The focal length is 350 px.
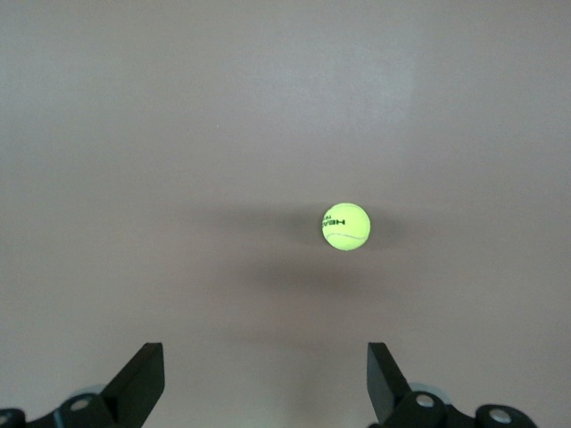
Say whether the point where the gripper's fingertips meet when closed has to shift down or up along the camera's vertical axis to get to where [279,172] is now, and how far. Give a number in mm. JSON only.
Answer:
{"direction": "up", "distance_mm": 128}

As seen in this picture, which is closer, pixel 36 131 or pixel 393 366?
pixel 393 366

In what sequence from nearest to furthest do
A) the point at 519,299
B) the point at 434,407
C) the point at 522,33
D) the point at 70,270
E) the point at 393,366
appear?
1. the point at 434,407
2. the point at 393,366
3. the point at 522,33
4. the point at 519,299
5. the point at 70,270

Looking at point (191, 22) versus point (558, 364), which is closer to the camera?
point (191, 22)

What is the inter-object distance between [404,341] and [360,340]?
0.067 metres

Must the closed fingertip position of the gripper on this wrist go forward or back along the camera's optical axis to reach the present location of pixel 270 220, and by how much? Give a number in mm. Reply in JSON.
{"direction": "forward", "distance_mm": 355}

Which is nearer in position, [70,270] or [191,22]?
[191,22]

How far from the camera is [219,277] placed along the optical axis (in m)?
0.547

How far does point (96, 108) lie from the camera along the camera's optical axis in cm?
51.1

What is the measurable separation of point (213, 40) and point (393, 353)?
53.5cm

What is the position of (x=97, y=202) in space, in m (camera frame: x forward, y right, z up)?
(0.543, -0.301, 0.024)

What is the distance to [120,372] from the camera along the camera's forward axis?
12.4 centimetres

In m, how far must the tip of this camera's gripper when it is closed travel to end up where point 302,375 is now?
0.452

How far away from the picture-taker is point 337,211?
0.461 metres

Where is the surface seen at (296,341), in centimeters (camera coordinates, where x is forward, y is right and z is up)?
(55.6, 1.3, -19.9)

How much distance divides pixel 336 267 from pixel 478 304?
218mm

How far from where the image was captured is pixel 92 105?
1.675 ft

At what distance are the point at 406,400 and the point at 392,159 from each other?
0.415 metres

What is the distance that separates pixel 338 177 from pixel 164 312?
1.176ft

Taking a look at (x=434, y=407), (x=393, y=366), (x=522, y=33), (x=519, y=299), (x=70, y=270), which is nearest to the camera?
(x=434, y=407)

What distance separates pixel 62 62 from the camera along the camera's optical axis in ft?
1.645

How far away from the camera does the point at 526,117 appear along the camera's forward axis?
0.452 metres

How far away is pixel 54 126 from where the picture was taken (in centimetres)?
52.3

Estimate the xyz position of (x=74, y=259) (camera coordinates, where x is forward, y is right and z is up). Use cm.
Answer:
(56.9, -35.5, -7.0)

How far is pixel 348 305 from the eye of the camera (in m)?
0.535

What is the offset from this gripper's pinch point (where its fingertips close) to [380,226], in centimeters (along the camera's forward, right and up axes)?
(34.0, 14.5, 4.9)

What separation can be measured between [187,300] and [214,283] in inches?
2.22
